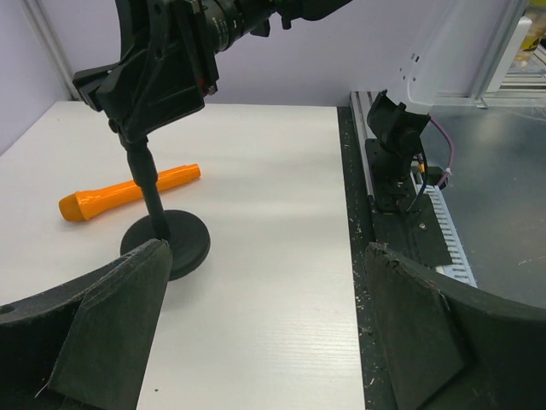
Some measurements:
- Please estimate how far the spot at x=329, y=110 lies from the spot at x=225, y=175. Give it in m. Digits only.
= 0.318
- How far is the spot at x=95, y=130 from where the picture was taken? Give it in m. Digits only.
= 0.740
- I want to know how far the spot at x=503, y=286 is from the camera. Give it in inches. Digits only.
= 17.9
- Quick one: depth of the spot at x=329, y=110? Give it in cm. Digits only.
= 78.4
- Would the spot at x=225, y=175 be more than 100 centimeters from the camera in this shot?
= No
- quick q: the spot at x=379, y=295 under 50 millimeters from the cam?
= No
